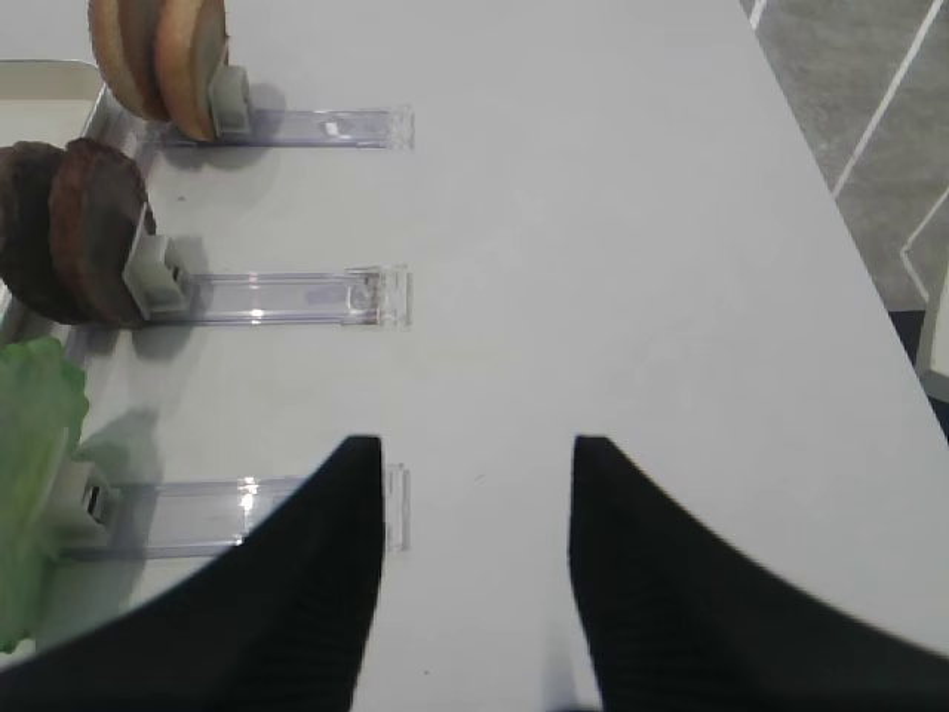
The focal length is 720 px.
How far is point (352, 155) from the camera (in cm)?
47.8
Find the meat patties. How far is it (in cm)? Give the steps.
Position in the image: (74, 229)
Edge pixels: (94, 320), (100, 142)
Size in pixels = √((100 − 94)² + (320 − 142)²) = 178 px
True size ≈ 8.3 cm
Distance = focal length × true size ÷ size in pixels = 720 × 8.3 ÷ 178 = 33.6 cm
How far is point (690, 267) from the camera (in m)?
0.427
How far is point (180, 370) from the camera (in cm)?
37.6
